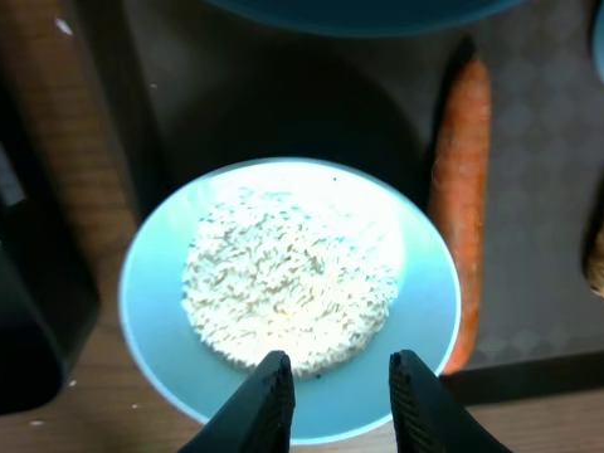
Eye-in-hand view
(1) does point column 186, row 330 sit further than 40 cm away from the lens
Solution: no
(2) the depth at point column 554, row 131? Use a full sentence.
Solution: In camera coordinates, point column 554, row 131 has a depth of 16 cm.
(3) Estimate the distance between the camera and point column 281, row 229. Use a full sentence.
Solution: In this image, the depth of point column 281, row 229 is roughly 17 cm.
(4) Measure the straight-line distance from point column 281, row 229 to point column 180, row 110. Use a full sentence.
Solution: The distance from point column 281, row 229 to point column 180, row 110 is 6 cm.
(5) Please report the distance between the lens and point column 287, row 141. Use a full sentence.
Solution: Looking through the camera, point column 287, row 141 is about 17 cm away.
(6) From where this photo was taken, how far away is point column 98, row 32? Use a full sentence.
Solution: Point column 98, row 32 sits 15 cm from the camera.
(7) Kindly provide the distance between point column 274, row 247 and point column 287, row 141. Use a full sentence.
Solution: Taking depth into account, point column 274, row 247 and point column 287, row 141 are 4 cm apart.
